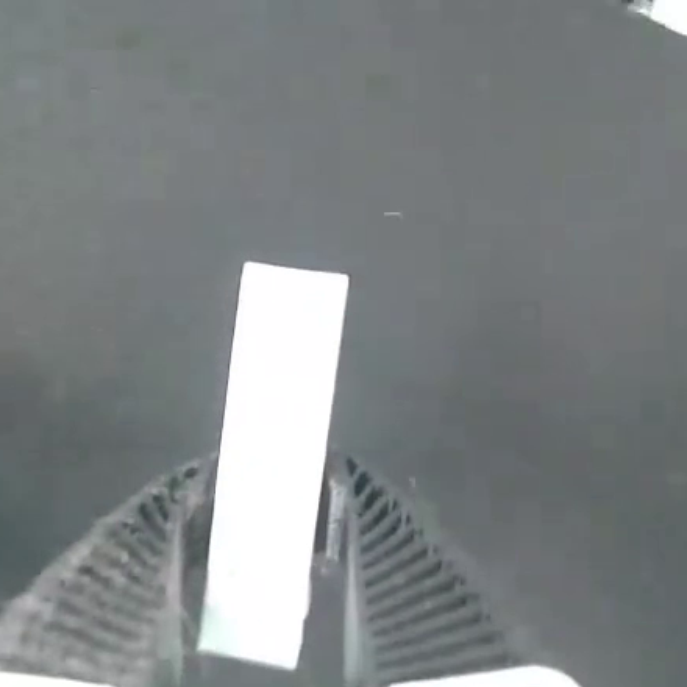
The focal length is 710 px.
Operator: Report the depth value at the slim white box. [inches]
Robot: about 5 inches
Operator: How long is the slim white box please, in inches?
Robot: about 3 inches
